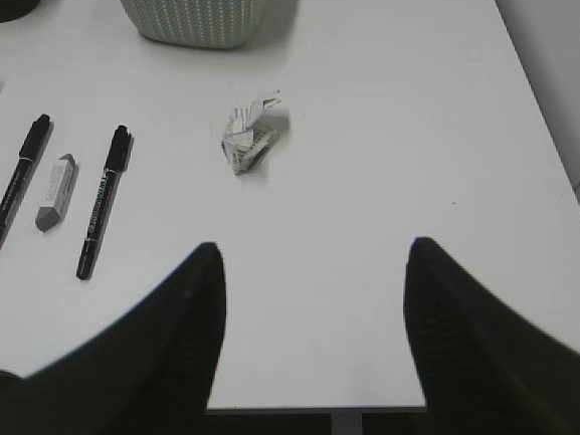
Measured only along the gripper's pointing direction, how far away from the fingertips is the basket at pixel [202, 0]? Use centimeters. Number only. 37.5
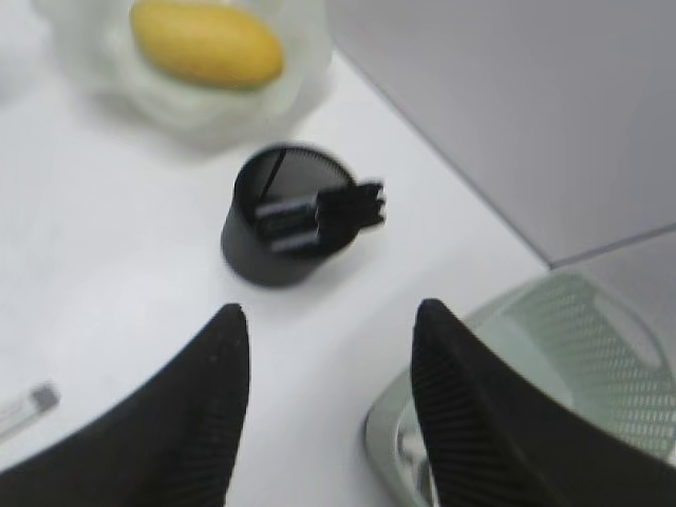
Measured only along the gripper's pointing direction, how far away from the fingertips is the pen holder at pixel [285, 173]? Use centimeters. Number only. 24.1
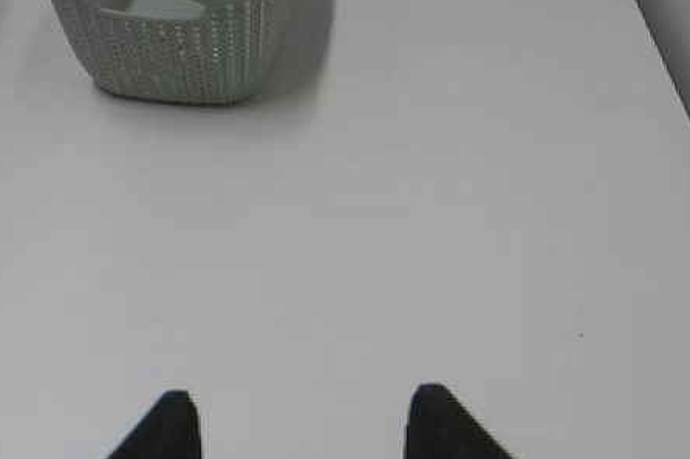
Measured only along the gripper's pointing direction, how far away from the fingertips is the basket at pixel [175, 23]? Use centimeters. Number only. 37.6
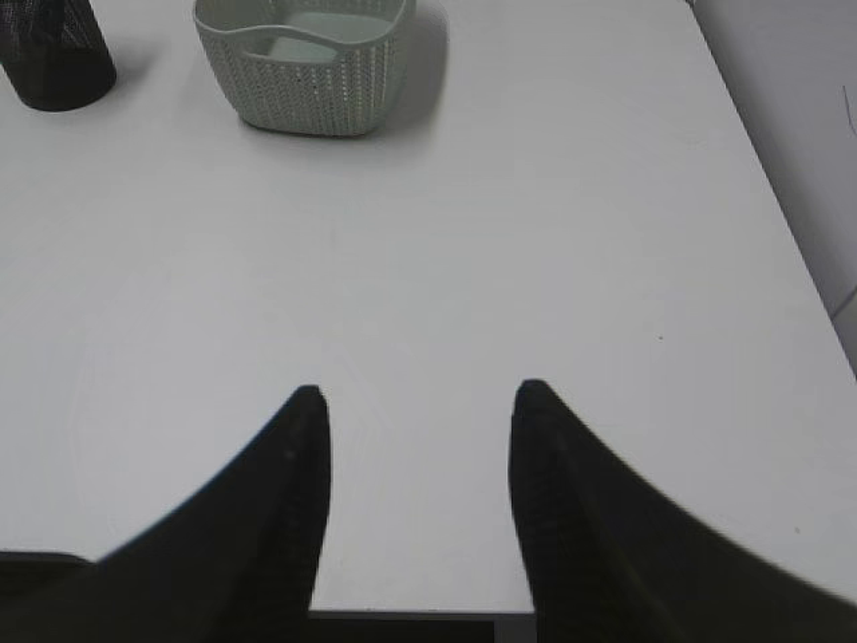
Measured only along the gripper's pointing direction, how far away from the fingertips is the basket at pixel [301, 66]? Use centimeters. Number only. 37.6
